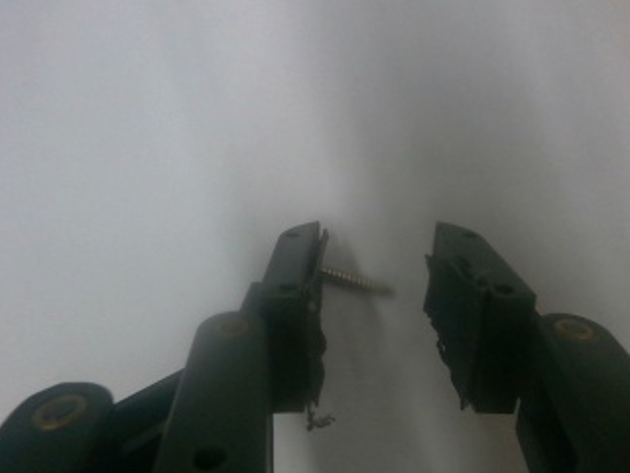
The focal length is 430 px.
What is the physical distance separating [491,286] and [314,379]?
3.7 cm

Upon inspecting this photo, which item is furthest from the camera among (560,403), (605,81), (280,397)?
(605,81)

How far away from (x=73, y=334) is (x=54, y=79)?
0.220 ft

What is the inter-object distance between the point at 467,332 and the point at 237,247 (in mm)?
64

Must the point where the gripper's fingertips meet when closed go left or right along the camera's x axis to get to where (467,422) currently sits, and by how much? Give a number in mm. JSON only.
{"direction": "right", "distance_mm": 27}

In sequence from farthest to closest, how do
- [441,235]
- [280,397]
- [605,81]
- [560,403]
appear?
[605,81] > [441,235] > [280,397] > [560,403]

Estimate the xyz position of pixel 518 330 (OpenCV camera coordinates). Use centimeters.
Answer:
(3.4, 1.6, 7.0)

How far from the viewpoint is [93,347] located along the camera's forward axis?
0.368ft

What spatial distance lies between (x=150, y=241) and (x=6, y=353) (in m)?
0.045

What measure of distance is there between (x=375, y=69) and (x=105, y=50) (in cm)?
7.3

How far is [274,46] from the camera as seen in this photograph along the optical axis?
0.389 feet

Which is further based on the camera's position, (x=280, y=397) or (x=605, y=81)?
(x=605, y=81)

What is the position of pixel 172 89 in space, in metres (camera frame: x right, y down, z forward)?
(-0.038, -0.040, 0.117)

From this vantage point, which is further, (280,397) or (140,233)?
(140,233)

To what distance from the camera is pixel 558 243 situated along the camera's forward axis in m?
0.118

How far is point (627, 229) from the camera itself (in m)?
0.119

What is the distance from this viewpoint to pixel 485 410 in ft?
0.250

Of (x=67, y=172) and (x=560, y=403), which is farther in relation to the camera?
(x=67, y=172)

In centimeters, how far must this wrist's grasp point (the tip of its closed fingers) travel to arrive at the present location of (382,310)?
1.4

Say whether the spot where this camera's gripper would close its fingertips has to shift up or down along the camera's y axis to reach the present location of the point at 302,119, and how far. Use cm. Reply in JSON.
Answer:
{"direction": "up", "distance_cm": 3.8}

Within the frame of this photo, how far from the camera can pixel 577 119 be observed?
0.120 metres

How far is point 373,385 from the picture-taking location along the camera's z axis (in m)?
0.113

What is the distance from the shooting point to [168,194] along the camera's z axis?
115 millimetres

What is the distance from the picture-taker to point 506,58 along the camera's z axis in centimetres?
12.1

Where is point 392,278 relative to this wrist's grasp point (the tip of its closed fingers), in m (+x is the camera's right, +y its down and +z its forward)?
(0.007, 0.005, 0.003)

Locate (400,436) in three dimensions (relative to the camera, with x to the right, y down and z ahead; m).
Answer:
(0.023, 0.053, 0.113)

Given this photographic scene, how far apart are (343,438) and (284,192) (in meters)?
0.067
